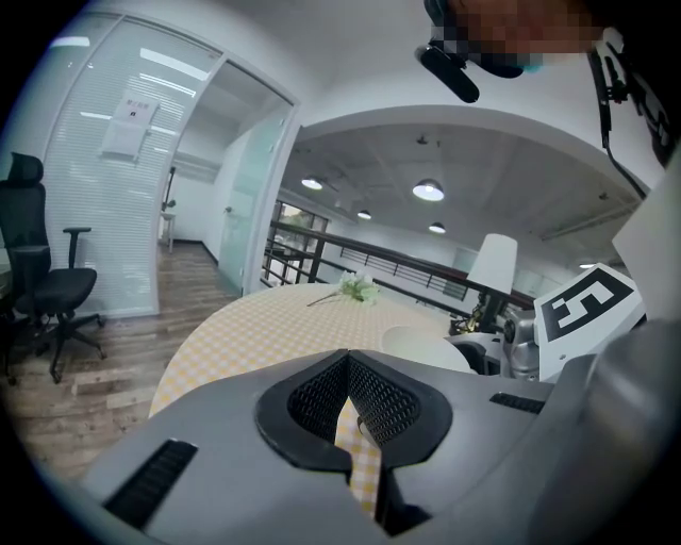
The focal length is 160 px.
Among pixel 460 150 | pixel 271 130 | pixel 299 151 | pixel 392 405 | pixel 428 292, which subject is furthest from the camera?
pixel 428 292

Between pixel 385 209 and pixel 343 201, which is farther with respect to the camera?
pixel 385 209

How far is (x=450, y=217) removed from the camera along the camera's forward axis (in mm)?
4577

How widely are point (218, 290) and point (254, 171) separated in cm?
144.9

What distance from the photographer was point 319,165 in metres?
4.03

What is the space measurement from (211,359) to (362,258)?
6.41 meters

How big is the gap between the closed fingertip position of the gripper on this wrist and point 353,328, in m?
0.30

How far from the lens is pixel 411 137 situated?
229.1 centimetres

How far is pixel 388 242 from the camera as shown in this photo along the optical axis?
5823 mm

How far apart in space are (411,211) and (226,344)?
602.6 centimetres

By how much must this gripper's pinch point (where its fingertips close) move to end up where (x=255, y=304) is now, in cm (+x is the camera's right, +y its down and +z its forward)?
(-22.2, 2.8, 24.4)

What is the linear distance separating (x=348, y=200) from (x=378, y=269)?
2.91 metres

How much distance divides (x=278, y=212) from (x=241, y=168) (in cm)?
324.1

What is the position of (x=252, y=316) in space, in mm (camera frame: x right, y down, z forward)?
(-195, 97, 307)

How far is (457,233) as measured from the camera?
14.999 feet

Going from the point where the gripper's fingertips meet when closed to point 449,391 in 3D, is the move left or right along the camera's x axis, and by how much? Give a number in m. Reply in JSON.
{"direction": "right", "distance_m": 0.037}

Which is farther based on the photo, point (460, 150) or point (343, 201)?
point (343, 201)

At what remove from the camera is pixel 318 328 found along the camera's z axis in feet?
1.14

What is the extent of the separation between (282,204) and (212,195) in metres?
2.25

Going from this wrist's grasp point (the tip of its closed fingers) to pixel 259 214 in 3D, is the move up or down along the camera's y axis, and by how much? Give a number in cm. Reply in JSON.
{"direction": "up", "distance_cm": 61.2}

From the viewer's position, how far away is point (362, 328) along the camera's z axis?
0.40 m

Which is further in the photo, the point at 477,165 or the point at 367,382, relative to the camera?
the point at 477,165

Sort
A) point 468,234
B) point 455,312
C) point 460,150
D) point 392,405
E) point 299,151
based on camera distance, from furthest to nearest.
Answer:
1. point 468,234
2. point 299,151
3. point 460,150
4. point 455,312
5. point 392,405

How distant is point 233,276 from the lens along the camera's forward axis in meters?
1.67

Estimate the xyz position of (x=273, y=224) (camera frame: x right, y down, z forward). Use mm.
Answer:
(-774, -516, 1642)

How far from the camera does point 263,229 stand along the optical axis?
59.58 inches

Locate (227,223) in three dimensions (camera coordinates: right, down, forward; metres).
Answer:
(-1.541, -0.632, 1.791)
